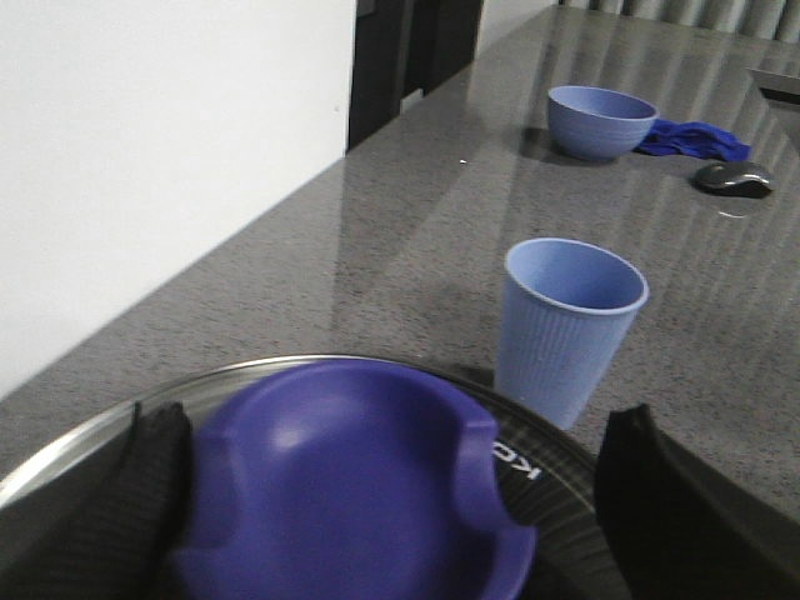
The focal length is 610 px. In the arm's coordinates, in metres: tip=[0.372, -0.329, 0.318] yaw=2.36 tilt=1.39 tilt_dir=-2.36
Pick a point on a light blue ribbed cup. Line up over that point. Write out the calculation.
Light blue ribbed cup: at (565, 331)
Going straight down, the gripper lands at: (395, 475)
Offset right in the picture ≈ 0.105 m
Offset up in the picture ≈ 0.199 m
Picture right, in the arm's axes = (cos(yaw), sin(yaw)) = (cos(2.36), sin(2.36)) = (-0.710, 0.704)
Picture up, in the arm's axes = (-sin(yaw), cos(yaw)) = (-0.704, -0.710)
Move = offset right · picture right + offset up · picture up = 0.105 · (-0.710, 0.704) + 0.199 · (-0.704, -0.710) = (-0.215, -0.067) m
Target = tip + move = (0.372, -0.329) + (-0.215, -0.067) = (0.157, -0.396) m
Length of the move = √((-0.215)² + (-0.067)²) = 0.225 m
Lined up before moving (within 0.02 m)? 0.225 ≥ 0.02, so no
